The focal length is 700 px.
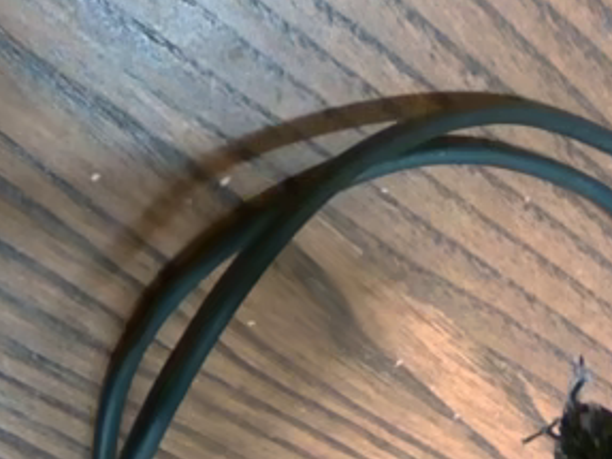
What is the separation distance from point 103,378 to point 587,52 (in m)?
0.10

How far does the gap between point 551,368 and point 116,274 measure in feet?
0.34

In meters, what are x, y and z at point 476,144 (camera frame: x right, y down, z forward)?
(0.029, -0.015, 0.122)

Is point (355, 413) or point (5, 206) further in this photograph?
point (355, 413)

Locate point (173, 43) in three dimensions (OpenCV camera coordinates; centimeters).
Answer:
(-1.8, -2.5, 9.0)

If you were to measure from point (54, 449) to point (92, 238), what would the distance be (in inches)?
1.43

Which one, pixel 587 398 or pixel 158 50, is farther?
pixel 587 398

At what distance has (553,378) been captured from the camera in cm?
16.0

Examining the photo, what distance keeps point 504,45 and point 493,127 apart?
0.046 feet

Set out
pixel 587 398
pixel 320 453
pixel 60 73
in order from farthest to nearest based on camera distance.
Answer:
pixel 587 398, pixel 320 453, pixel 60 73

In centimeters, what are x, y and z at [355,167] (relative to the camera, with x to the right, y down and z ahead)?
(0.7, -1.0, 11.0)

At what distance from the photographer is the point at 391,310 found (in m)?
0.13

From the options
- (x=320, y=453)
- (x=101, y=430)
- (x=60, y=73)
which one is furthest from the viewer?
(x=320, y=453)

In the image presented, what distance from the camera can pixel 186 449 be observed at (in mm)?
119

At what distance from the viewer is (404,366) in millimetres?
136

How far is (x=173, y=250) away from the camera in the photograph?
0.10 m

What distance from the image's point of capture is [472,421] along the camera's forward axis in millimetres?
153

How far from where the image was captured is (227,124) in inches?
3.88

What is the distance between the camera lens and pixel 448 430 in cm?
15.0

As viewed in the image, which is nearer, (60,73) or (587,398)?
(60,73)

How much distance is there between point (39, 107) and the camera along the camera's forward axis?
85 millimetres

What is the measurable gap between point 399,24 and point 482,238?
0.150 feet
